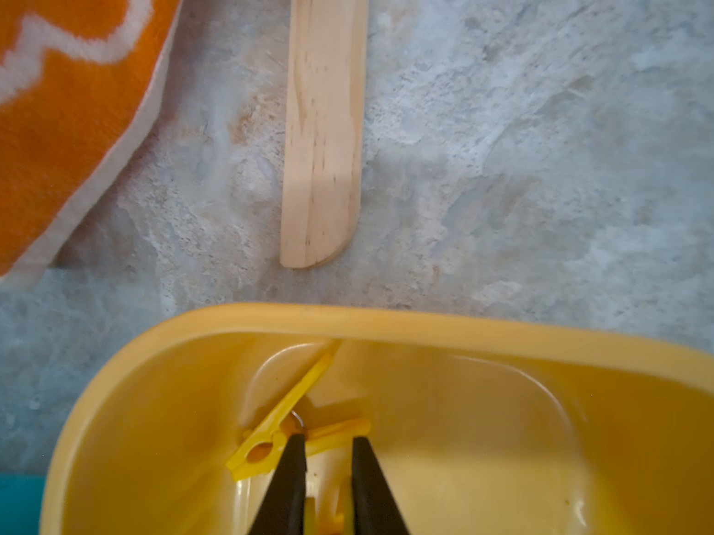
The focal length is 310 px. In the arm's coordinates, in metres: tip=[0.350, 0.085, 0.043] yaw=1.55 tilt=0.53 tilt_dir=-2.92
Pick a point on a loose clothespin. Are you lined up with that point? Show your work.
Loose clothespin: at (280, 419)
Going straight down, the gripper lands at: (349, 420)
Offset right in the image ~ -0.025 m
Offset up in the image ~ 0.000 m
Image right, in the arm's axes = (cos(yaw), sin(yaw)) = (cos(1.55), sin(1.55)) = (0.021, 1.000)
Image up, in the arm's axes = (-sin(yaw), cos(yaw)) = (-1.000, 0.021)
Move = offset right * image right + offset up * image up = -0.025 * (0.021, 1.000) + 0.000 * (-1.000, 0.021) = (-0.001, -0.025) m
Goal = tip + move = (0.350, 0.085) + (-0.001, -0.025) = (0.349, 0.060) m
Distance to move = sqrt((-0.001)**2 + (-0.025)**2) = 0.025 m
Lined up (within 0.02 m)? 0.025 >= 0.02, so no
